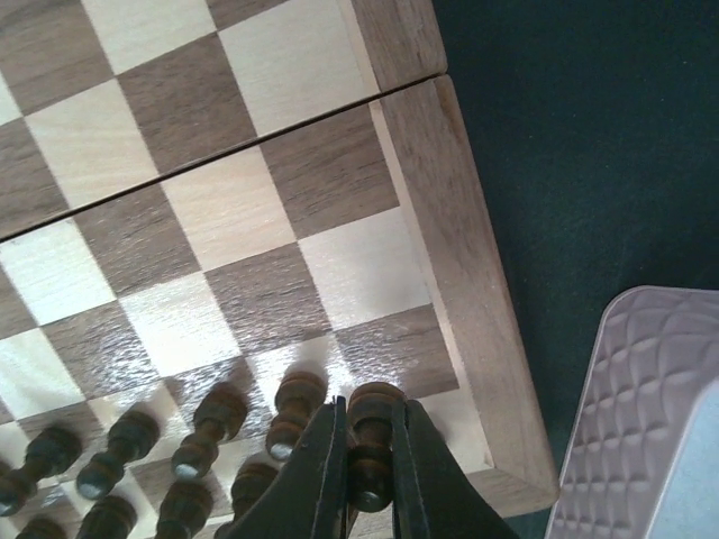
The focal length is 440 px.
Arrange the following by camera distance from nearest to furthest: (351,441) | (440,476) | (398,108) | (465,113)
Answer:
(440,476)
(351,441)
(398,108)
(465,113)

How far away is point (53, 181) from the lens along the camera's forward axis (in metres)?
0.125

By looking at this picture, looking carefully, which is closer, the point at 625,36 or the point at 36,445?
the point at 625,36

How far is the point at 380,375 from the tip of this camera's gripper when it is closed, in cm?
4.1

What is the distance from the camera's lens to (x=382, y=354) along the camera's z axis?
0.134 m

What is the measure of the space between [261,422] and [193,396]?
24 mm

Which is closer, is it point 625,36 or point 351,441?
point 351,441

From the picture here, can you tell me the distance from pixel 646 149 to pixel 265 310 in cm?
12.5

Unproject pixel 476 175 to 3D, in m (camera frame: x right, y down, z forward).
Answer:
(0.032, -0.025, 0.115)

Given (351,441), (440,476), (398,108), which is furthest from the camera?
(398,108)

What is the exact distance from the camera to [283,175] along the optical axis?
0.119m

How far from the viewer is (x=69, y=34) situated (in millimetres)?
112

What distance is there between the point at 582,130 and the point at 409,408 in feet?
0.334

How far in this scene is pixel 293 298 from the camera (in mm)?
130

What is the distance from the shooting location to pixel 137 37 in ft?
0.364

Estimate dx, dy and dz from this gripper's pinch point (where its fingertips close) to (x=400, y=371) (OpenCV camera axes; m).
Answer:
(0.011, -0.003, 0.040)

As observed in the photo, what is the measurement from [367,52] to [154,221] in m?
0.075

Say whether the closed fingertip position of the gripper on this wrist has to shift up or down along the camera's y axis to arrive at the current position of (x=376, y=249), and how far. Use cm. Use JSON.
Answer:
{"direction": "up", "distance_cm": 3.9}

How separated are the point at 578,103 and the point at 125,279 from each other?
0.478 ft

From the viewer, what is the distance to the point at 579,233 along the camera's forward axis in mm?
142

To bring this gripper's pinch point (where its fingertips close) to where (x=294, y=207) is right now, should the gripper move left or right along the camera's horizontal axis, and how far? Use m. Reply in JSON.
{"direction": "left", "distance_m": 0.019}

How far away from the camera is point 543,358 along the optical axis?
0.157 metres

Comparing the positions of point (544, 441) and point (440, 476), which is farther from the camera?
point (544, 441)

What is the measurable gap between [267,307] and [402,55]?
7.8cm

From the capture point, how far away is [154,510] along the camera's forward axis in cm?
16.4

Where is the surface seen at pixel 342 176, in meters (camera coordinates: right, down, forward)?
(-0.003, -0.025, 0.117)

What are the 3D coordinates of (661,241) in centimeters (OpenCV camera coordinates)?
(9.9, -0.9, 14.0)
